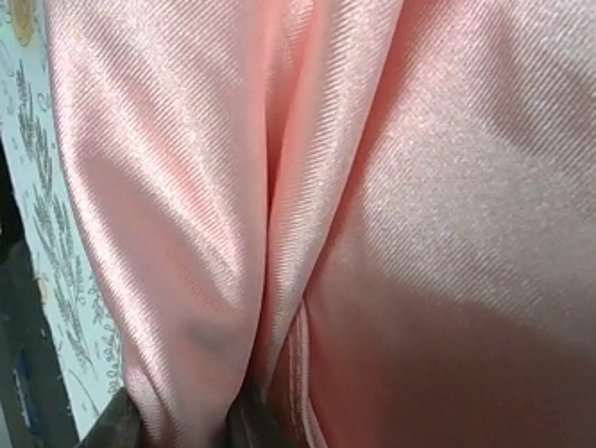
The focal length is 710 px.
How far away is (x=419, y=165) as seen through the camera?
0.343 ft

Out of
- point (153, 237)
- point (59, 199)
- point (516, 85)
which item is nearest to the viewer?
point (516, 85)

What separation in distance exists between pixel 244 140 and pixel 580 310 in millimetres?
53

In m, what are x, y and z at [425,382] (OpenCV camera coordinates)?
(0.019, 0.024, 0.107)

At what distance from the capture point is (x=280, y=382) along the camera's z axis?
12.8 centimetres

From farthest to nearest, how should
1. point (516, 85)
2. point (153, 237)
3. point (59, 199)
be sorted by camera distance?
point (59, 199), point (153, 237), point (516, 85)

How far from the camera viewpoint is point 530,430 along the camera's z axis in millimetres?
94

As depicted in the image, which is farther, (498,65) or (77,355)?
(77,355)

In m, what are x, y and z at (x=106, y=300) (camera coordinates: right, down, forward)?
(-0.033, 0.013, 0.116)

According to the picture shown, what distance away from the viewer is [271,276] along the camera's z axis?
12.0 centimetres

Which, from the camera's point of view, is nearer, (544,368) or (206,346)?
(544,368)

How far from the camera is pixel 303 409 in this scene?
0.126 metres

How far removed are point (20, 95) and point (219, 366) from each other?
0.173m

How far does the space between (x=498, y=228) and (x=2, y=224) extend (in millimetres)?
243

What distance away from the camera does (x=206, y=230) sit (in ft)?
0.371

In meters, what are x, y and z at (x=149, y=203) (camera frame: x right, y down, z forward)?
(-0.024, -0.003, 0.113)

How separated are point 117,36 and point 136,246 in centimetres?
3.2

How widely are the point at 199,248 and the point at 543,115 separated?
0.053 meters

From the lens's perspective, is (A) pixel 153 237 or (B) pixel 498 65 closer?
(B) pixel 498 65

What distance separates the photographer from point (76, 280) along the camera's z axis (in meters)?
0.229

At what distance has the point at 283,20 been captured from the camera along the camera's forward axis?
0.371ft

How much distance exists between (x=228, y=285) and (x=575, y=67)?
5.7 centimetres

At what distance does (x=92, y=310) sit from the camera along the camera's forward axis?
220 millimetres
